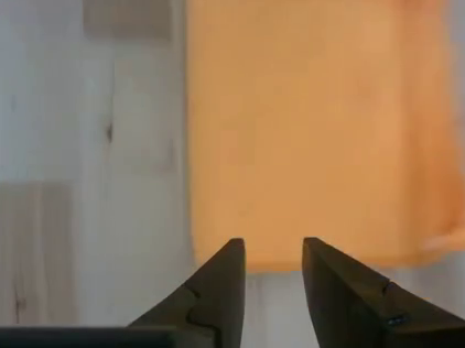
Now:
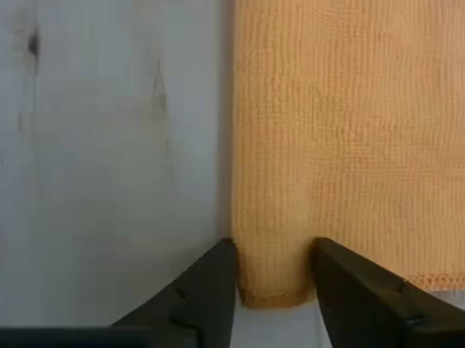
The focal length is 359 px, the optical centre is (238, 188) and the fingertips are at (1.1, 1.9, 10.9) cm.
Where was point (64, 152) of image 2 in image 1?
[119, 186]
